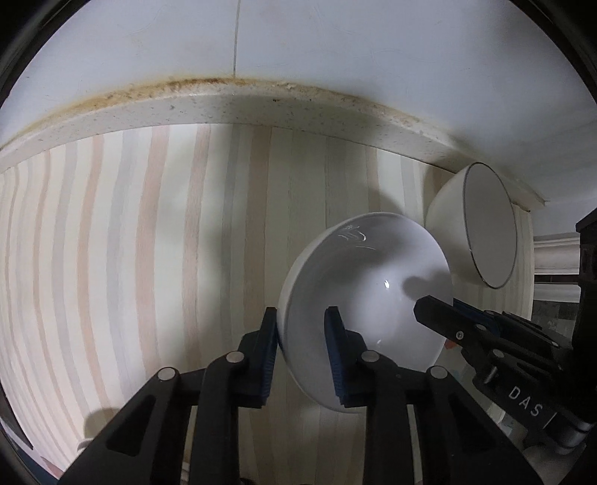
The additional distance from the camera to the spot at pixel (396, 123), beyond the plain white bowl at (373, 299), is 3.8 cm.
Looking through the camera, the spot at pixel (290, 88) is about 14.8 cm away.
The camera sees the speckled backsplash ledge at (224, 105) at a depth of 15.3 cm.
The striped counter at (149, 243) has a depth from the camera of 14.0 cm.
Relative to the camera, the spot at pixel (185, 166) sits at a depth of 14.7 cm.
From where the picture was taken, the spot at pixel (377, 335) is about 14.0 cm away.
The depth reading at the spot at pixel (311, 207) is 17.0 cm.
